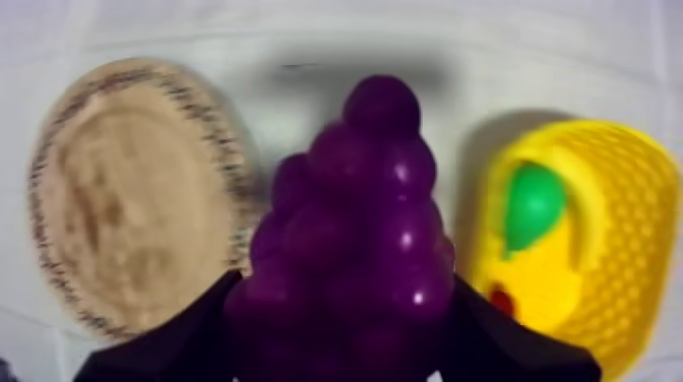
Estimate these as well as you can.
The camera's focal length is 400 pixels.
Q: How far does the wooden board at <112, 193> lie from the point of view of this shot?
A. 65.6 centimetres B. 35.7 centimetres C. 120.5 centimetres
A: B
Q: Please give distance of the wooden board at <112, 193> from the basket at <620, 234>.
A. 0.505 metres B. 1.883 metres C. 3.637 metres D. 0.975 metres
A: A
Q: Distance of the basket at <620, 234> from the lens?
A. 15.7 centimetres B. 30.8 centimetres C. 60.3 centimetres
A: B
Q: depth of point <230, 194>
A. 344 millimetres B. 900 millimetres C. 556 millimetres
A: A
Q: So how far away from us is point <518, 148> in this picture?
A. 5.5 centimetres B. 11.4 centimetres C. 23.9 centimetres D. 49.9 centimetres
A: C
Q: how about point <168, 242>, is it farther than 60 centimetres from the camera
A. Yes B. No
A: B
